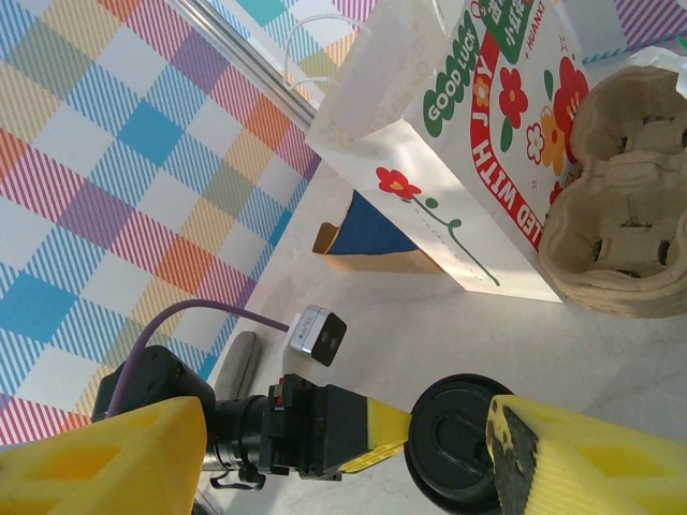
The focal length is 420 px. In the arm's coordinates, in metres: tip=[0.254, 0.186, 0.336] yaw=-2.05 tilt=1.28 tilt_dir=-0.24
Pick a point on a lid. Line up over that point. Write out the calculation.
Lid: at (447, 455)
Spot straight below the gripper: below the picture
Gap right in the picture ≈ -0.068 m
Gap up in the picture ≈ 0.050 m
Picture right, in the arm's axes = (cos(yaw), sin(yaw)) = (cos(-2.05), sin(-2.05)) = (-0.461, -0.887)
Picture up, in the arm's axes = (-sin(yaw), cos(yaw)) = (0.887, -0.461)
Move = gap right × picture right + gap up × picture up = -0.068 × (-0.461, -0.887) + 0.050 × (0.887, -0.461) = (0.076, 0.037) m
Goal = tip + move = (0.254, 0.186) + (0.076, 0.037) = (0.330, 0.223) m
Length of the move = √(0.076² + 0.037²) = 0.085 m
Lined up before the move (within 0.02 m)? 0.085 ≥ 0.02, so no
